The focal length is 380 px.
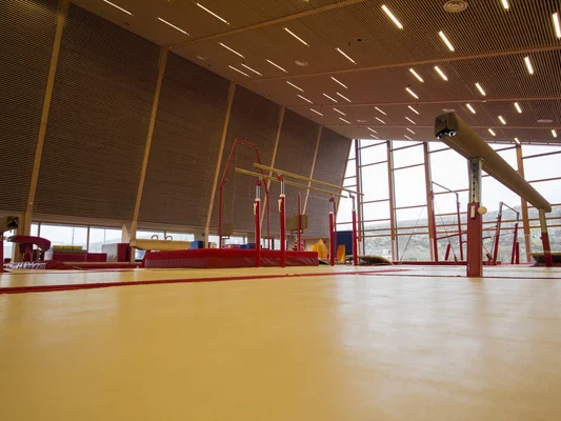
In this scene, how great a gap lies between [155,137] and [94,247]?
502 cm

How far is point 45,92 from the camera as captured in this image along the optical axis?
34.0 feet

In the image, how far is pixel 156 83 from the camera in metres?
12.5

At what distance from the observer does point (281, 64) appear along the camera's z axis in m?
11.9

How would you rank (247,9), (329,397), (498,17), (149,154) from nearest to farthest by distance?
1. (329,397)
2. (498,17)
3. (247,9)
4. (149,154)

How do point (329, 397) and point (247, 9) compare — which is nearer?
point (329, 397)

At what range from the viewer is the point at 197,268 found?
21.9 feet

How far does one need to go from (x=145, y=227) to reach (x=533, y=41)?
13.2 m

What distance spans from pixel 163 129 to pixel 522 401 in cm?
1362

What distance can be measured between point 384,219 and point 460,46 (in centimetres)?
1172

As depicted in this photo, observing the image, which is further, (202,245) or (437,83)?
(202,245)

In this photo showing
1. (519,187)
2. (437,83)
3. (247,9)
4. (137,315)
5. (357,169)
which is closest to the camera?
(137,315)

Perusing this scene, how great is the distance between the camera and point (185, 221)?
14425 mm

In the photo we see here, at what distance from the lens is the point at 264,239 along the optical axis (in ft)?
61.0

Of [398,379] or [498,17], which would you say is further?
[498,17]

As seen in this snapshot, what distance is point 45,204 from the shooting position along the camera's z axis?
35.9 ft

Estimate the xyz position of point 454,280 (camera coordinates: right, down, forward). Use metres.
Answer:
(1.42, 0.57, 3.13)

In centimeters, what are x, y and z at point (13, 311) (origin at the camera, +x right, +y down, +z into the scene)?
(-96, 36, 133)

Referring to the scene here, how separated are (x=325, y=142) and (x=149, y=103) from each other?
972cm

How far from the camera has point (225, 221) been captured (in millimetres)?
15541

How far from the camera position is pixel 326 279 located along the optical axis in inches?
132

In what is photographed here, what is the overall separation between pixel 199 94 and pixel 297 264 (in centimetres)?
807

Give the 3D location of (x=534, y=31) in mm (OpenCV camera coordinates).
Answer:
(5105, -3616, 7701)
